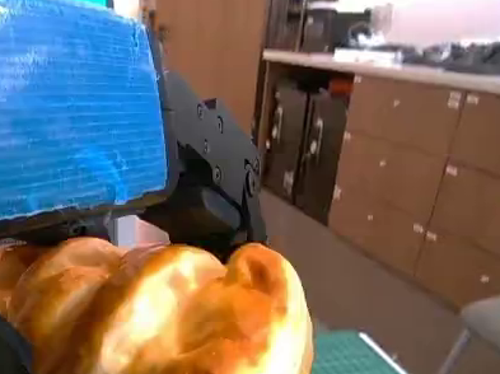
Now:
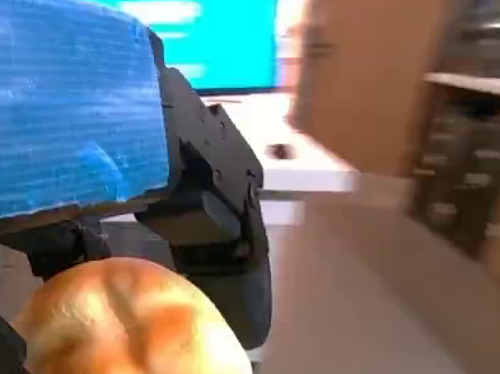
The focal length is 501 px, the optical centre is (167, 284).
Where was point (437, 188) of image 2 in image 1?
[277, 159]
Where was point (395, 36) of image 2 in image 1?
[229, 16]
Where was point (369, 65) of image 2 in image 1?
[209, 45]
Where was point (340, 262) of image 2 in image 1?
hidden
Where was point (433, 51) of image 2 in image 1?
[265, 31]
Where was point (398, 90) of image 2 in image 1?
[238, 69]
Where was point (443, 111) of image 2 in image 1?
[279, 86]
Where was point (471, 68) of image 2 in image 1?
[298, 45]
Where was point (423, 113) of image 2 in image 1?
[262, 90]
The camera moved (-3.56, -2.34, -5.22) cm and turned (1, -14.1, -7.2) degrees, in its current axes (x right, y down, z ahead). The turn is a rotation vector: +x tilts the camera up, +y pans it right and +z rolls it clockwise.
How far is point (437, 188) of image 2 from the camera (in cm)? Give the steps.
Match in image 1: (277, 159)
Lens distortion: small
Without the rotation = (277, 159) rotated by (-1, 14.1, 7.2) degrees = (432, 181)
Disparity in y = 181 - 188 = -7 px, too small to triangulate
Depth by eye: about 290.5 cm
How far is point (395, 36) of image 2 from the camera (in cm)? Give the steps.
Match in image 1: (229, 16)
Lens distortion: small
Without the rotation = (229, 16) rotated by (-1, 14.1, 7.2) degrees = (395, 27)
Disparity in y = 27 - 36 = -9 px, too small to triangulate
Depth by eye: about 314.7 cm
